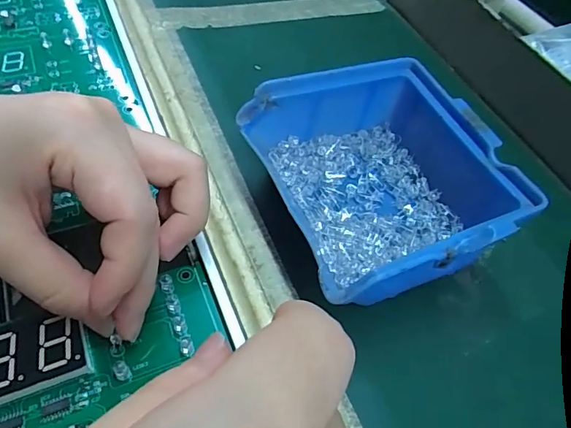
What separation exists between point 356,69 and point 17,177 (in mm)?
148

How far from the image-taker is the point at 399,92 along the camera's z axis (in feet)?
0.746

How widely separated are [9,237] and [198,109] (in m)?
0.124

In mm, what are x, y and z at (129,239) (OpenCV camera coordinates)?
(-52, 9, 150)

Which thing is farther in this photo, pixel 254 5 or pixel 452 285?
pixel 254 5

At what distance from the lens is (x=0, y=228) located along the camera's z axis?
15.3 centimetres

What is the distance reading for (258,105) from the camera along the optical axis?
0.653 ft

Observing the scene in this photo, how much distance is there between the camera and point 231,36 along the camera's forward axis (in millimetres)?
298

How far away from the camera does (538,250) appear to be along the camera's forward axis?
0.222 metres

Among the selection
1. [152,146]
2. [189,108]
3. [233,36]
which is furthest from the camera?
[233,36]

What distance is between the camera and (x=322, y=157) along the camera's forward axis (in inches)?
8.89

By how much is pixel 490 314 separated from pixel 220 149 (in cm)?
15.2

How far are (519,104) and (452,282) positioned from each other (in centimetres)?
12.0

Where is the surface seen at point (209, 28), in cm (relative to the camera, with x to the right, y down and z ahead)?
(-5.1, -12.4, 29.9)

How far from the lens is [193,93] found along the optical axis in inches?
10.13

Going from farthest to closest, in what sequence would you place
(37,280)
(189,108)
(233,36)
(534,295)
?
(233,36) > (189,108) > (534,295) > (37,280)

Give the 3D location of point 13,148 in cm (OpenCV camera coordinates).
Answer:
(-8.7, -2.1, 14.3)

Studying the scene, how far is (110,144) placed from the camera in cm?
15.1

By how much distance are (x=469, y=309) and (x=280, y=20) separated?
23.2 centimetres

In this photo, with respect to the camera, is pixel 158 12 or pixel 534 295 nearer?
pixel 534 295

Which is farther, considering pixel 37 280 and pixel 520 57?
pixel 520 57

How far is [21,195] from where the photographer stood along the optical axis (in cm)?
15.1

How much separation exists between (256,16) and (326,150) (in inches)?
5.68
